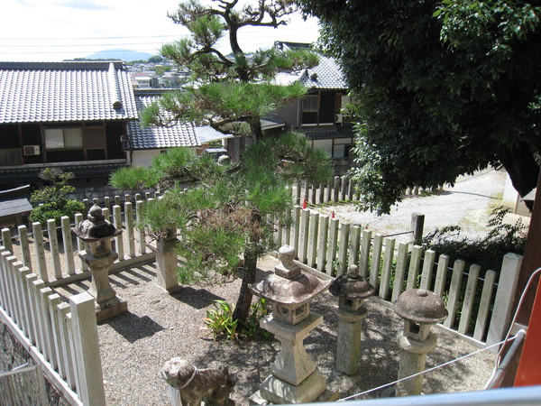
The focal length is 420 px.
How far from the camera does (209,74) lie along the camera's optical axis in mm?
5848

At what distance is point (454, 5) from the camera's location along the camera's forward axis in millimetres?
4438

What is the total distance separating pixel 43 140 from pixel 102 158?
1.90m

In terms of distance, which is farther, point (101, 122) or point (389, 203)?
point (101, 122)

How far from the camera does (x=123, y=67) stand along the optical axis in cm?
1706

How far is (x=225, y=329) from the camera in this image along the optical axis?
212 inches

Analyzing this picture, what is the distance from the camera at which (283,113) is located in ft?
67.2

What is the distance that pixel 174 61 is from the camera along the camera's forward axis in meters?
5.48

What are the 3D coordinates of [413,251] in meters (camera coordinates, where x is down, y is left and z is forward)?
(0.67, -1.98, 5.77)

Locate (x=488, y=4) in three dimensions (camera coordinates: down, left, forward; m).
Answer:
(-2.21, -2.43, 4.66)

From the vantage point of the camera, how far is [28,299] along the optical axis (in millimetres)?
4598

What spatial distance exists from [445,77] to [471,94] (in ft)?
1.43

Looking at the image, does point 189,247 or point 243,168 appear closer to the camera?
point 189,247

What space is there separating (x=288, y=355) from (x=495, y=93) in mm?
4109

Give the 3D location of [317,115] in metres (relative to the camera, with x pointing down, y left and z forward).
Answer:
(-4.14, -2.25, 19.84)

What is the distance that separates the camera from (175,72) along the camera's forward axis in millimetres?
6301

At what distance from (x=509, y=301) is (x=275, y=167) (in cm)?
320

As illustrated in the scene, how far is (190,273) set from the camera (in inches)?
164

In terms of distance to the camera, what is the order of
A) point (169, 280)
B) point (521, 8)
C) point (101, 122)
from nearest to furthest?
point (521, 8) < point (169, 280) < point (101, 122)

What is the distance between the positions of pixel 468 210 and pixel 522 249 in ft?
21.2

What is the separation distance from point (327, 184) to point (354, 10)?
755 cm

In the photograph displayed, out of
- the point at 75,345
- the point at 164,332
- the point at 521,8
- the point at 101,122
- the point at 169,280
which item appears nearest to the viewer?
the point at 75,345

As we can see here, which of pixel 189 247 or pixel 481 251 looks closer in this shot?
pixel 189 247
